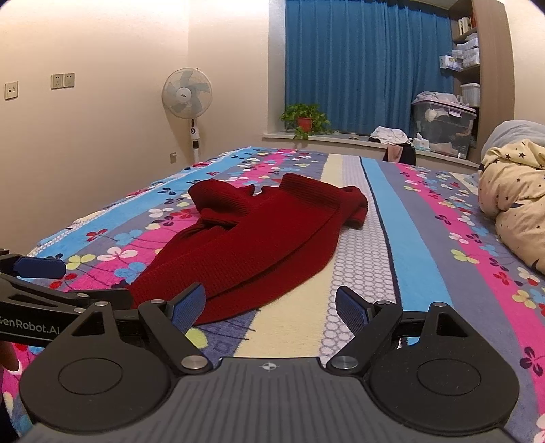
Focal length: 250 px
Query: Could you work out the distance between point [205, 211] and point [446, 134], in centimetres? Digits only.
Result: 212.3
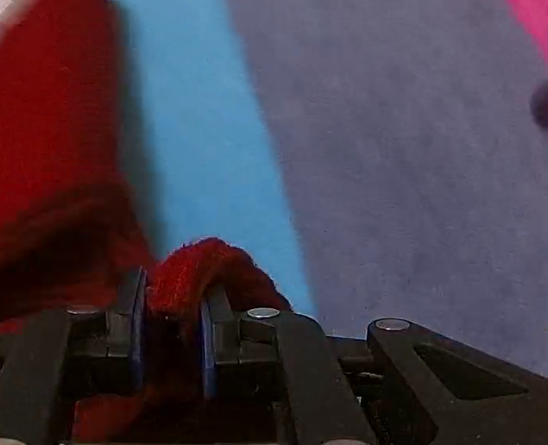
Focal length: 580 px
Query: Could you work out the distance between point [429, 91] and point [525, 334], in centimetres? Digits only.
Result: 10.7
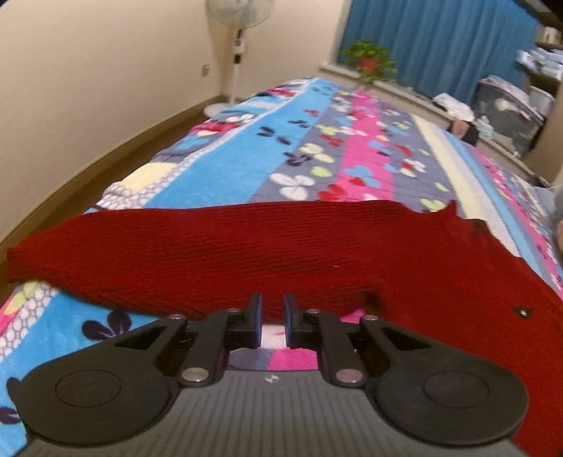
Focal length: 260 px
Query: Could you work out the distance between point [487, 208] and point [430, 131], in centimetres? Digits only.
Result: 60.7
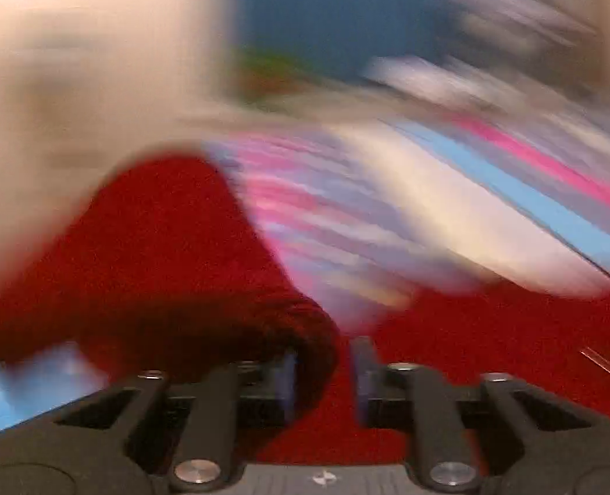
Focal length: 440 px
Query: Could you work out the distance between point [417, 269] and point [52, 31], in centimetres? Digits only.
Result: 166.4
